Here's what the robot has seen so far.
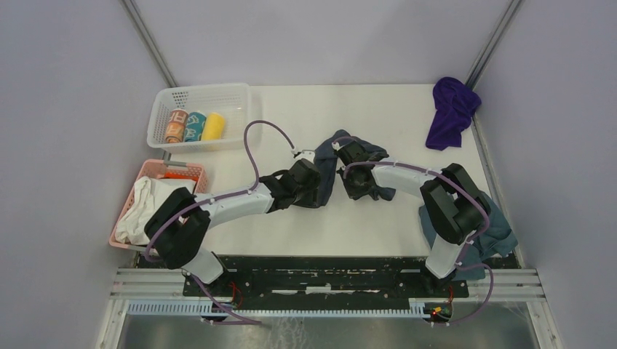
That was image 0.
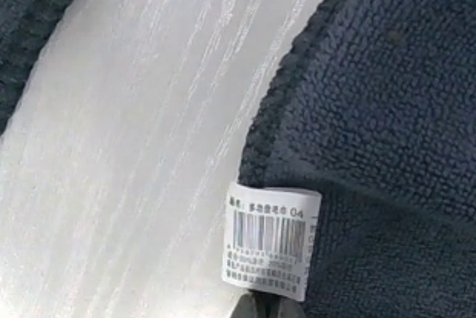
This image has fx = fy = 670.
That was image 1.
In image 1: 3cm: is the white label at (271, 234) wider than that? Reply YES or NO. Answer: NO.
